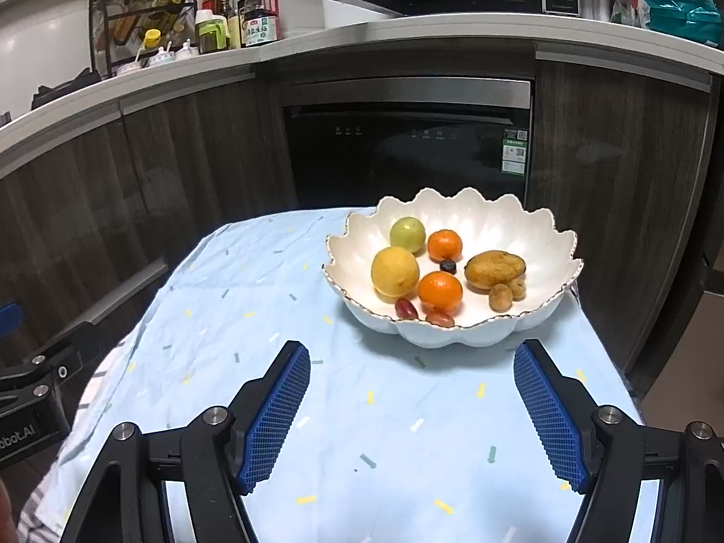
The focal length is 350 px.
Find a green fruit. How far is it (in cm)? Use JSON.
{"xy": [408, 233], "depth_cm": 44.8}
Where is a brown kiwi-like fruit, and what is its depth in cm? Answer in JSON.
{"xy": [494, 268], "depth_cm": 37.5}
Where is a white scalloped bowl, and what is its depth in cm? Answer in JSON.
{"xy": [542, 253], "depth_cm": 40.6}
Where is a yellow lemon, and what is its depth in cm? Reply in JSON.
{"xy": [395, 271], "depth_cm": 36.6}
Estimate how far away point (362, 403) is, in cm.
28.0
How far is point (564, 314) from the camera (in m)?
0.35
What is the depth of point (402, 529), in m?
0.18
